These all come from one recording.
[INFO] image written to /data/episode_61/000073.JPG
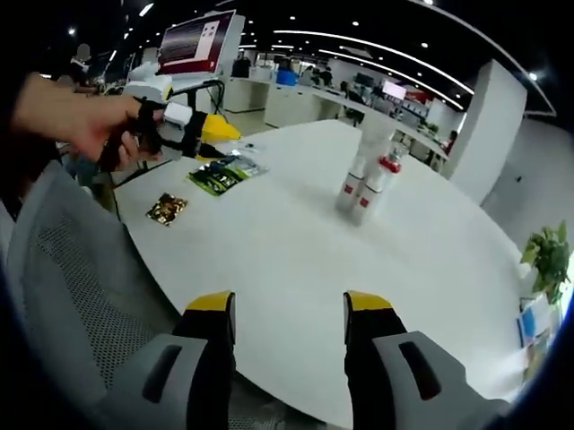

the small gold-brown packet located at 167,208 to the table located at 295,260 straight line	9.2 inches
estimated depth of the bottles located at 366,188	11.9 inches
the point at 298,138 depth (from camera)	25.0 inches
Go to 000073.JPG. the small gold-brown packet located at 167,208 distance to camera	11.1 inches
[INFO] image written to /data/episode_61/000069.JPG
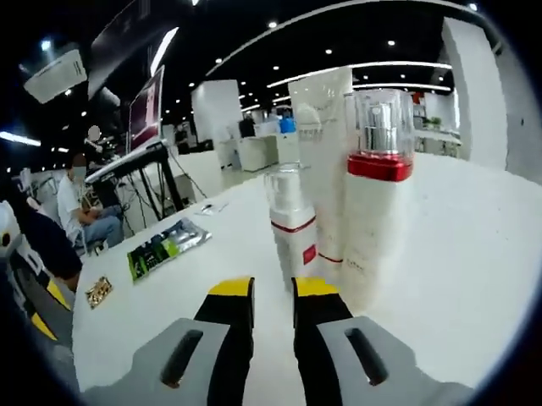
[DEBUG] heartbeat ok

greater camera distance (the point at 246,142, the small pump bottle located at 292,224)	The point at 246,142
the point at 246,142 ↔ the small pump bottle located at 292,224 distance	144.1 inches
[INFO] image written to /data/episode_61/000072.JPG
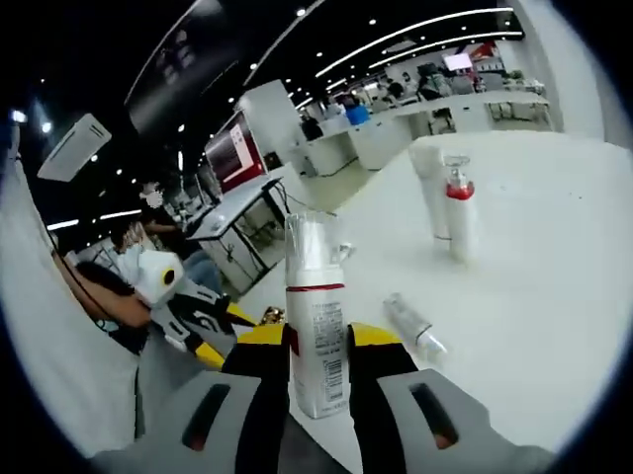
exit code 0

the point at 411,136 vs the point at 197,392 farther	The point at 411,136
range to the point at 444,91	123.5 inches
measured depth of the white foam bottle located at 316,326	3.8 inches
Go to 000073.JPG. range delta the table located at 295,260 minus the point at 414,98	-142.2 inches
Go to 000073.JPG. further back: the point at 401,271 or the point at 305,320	The point at 401,271
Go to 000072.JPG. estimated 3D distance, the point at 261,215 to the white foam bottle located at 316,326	91.0 inches
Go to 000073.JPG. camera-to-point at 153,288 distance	7.1 inches
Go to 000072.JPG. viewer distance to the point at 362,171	128.1 inches
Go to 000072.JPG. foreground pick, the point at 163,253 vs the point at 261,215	The point at 163,253
